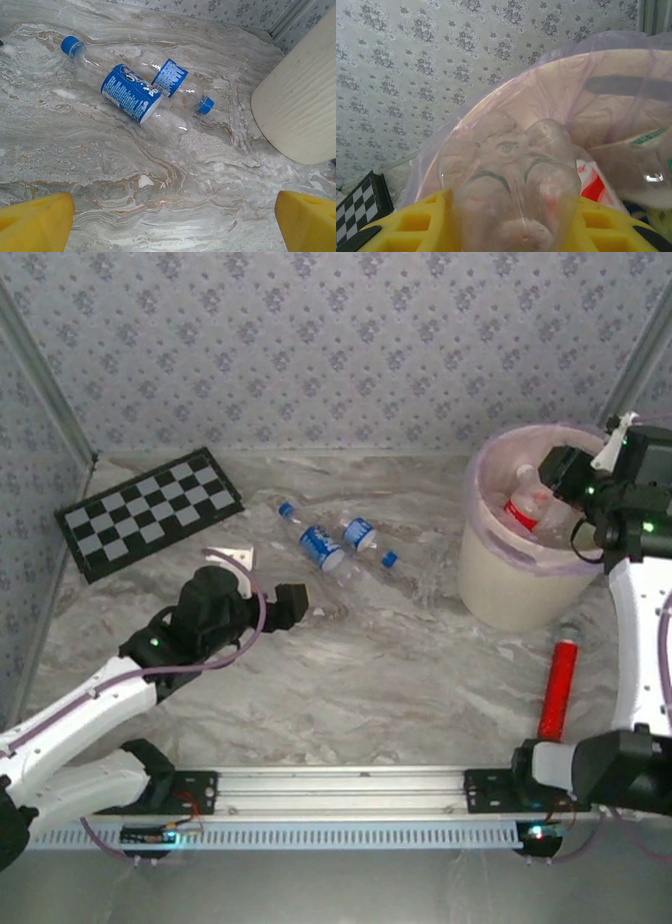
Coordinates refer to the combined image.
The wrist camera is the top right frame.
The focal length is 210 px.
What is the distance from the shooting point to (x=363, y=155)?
2.335 ft

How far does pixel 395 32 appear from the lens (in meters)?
0.40

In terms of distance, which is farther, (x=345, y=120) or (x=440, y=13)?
(x=345, y=120)

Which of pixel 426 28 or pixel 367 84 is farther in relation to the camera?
pixel 367 84

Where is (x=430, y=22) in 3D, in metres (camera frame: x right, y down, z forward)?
(-0.145, -0.204, 0.398)

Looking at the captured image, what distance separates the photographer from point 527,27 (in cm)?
43.3

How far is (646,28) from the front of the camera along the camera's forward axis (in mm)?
454

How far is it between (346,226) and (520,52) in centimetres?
71.8

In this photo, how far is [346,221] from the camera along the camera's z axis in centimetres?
63.1

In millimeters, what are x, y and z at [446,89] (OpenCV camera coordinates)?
(-152, -97, 533)

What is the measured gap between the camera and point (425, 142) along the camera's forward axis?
701mm

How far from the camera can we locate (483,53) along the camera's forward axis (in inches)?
18.39

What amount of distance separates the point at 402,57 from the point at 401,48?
0.02 meters

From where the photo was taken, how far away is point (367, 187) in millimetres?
666

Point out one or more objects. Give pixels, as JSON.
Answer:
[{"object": "clear bottle", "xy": [509, 179]}, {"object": "cream bin", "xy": [588, 69]}]

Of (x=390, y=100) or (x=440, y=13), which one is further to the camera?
(x=390, y=100)

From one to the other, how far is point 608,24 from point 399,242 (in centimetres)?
54.1

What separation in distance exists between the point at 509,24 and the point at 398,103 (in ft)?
1.16
